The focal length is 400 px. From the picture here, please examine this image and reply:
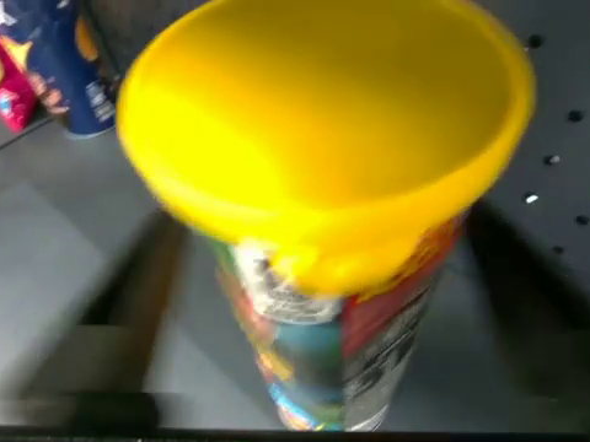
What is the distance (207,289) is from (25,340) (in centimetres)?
12.4

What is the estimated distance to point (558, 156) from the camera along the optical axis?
0.627 feet

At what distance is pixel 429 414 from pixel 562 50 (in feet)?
0.618

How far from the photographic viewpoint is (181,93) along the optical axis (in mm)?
67

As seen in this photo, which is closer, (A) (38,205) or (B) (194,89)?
(B) (194,89)

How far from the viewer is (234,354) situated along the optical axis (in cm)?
25.3

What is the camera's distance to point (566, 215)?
0.205 m

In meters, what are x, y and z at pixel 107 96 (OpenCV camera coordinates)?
(-0.179, -0.119, 0.389)

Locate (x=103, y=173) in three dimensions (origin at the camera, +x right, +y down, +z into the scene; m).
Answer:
(-0.174, -0.043, 0.370)

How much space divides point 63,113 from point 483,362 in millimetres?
402

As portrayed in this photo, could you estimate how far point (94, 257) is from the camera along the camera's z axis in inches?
12.21

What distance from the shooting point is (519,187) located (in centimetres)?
21.3

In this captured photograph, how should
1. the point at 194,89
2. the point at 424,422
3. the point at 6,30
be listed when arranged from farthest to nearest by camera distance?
1. the point at 6,30
2. the point at 424,422
3. the point at 194,89

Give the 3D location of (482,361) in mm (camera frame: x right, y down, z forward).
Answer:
(110, 83, 237)

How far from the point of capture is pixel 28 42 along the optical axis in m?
0.326

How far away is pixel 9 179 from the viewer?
0.374 meters

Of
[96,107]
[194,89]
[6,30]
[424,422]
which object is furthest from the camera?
[96,107]

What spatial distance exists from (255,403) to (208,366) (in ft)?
0.124

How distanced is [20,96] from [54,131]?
2.09 inches

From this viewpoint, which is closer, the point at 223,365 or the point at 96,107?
the point at 223,365

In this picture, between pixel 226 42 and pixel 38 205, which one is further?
pixel 38 205

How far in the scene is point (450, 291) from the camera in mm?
270

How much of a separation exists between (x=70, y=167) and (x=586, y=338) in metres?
0.407
